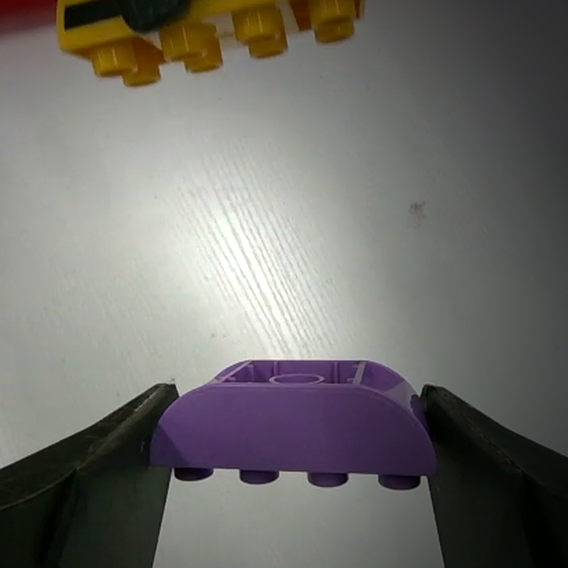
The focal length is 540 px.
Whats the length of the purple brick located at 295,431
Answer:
It's 0.057 metres long.
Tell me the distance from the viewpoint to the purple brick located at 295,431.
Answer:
Its depth is about 0.114 metres.
